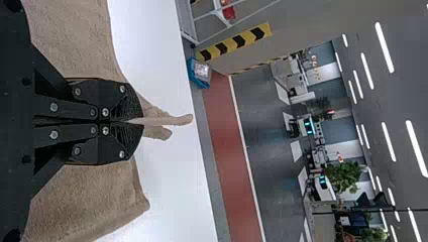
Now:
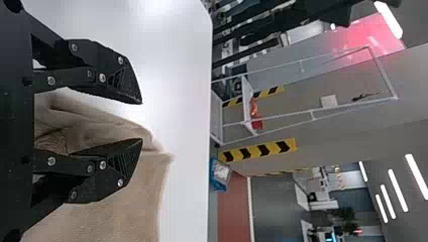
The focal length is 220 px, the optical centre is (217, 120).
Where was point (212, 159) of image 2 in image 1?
[190, 59]
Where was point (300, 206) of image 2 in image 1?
[281, 101]
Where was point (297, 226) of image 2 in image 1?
[279, 117]
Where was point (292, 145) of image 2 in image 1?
[266, 30]
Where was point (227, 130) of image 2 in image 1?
[199, 25]
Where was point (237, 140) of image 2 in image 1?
[212, 36]
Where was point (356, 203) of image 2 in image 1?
[332, 92]
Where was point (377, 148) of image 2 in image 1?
[348, 20]
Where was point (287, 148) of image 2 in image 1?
[262, 34]
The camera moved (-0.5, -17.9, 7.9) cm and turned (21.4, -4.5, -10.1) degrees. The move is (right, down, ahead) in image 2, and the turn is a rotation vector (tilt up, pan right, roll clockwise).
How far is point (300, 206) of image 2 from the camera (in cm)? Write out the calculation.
In image 1: (281, 101)
Lens distortion: small
With the camera's turn undone = (281, 101) rotated by (-21.4, 4.5, 10.1) degrees = (299, 200)
Shift in y = 200 - 206 = -6 px, too small to triangulate
Depth: about 616.3 cm
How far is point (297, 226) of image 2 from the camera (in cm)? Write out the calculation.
In image 1: (279, 117)
Lens distortion: small
With the camera's turn undone = (279, 117) rotated by (-21.4, 4.5, 10.1) degrees = (296, 218)
Shift in y = 218 - 226 = -8 px, too small to triangulate
Depth: about 516.9 cm
